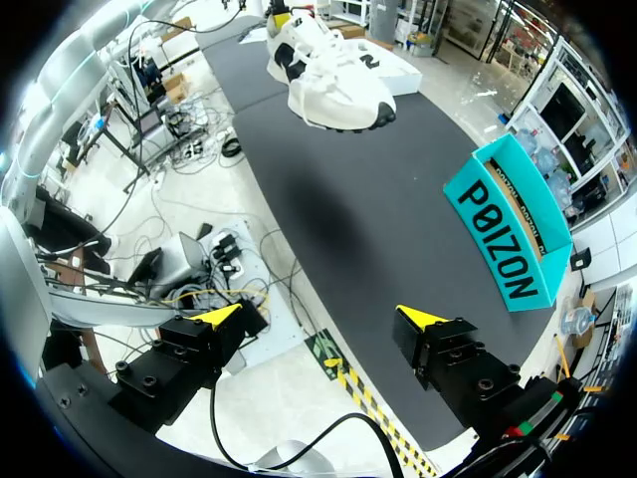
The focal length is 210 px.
Input: The shoe at (328, 70) further away than the point at (452, 361)? True or false?
Output: True.
Input: From the camera's point of view, is the point at (388, 193) more than 290 mm away? True or false?
Output: True.
Input: Who is nearer to the camera, the point at (185, 213) or the point at (238, 241)?
Output: The point at (238, 241).
Input: Please tell me the depth of the point at (420, 124) as seen from the camera.
Output: 560 mm.
Input: What's the z-distance of the point at (298, 398) from the camera?
Output: 959 mm.
